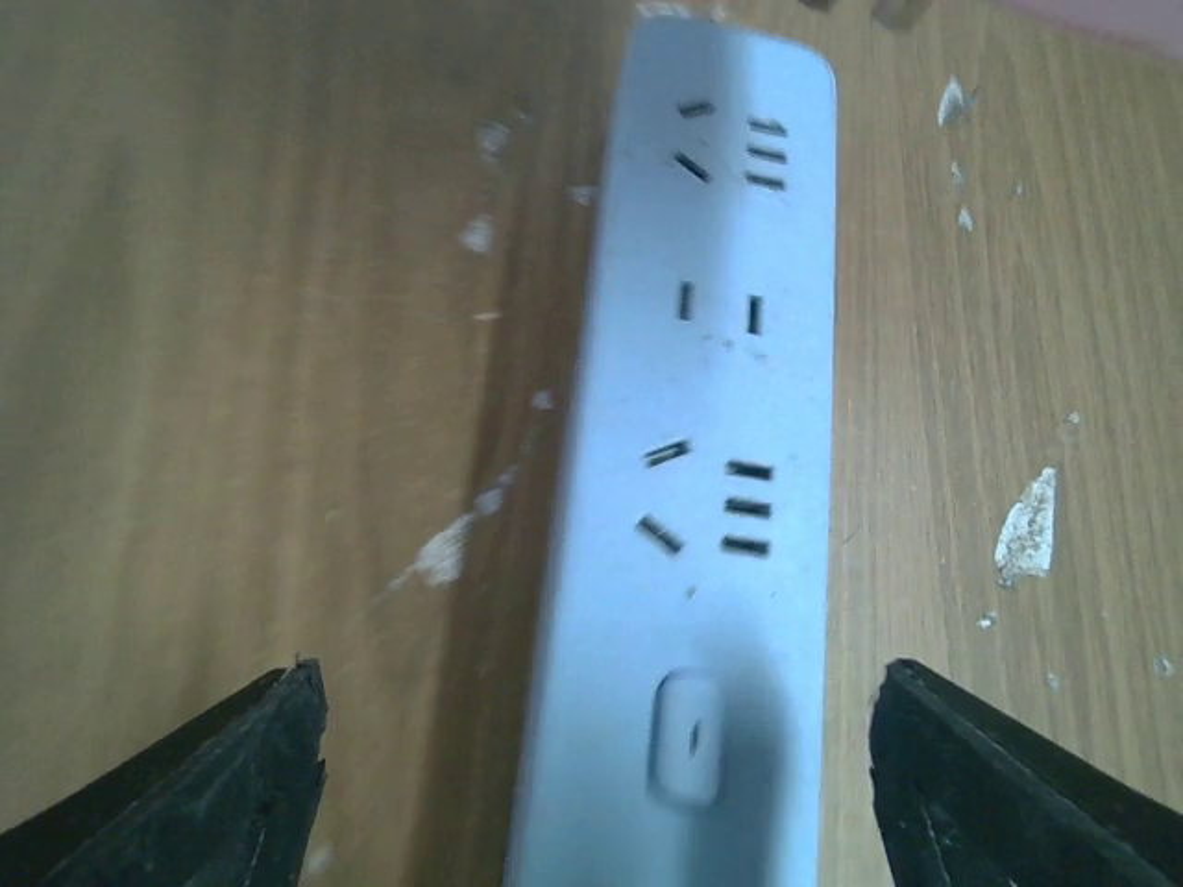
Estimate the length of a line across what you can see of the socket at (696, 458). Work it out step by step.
True size ≈ 4.4 cm
Edges: (566, 450), (828, 467)
Size in pixels = √((828 − 566)² + (467 − 450)²) = 263 px
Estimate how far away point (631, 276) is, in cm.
12.6
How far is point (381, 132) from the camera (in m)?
0.157
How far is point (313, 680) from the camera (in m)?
0.093
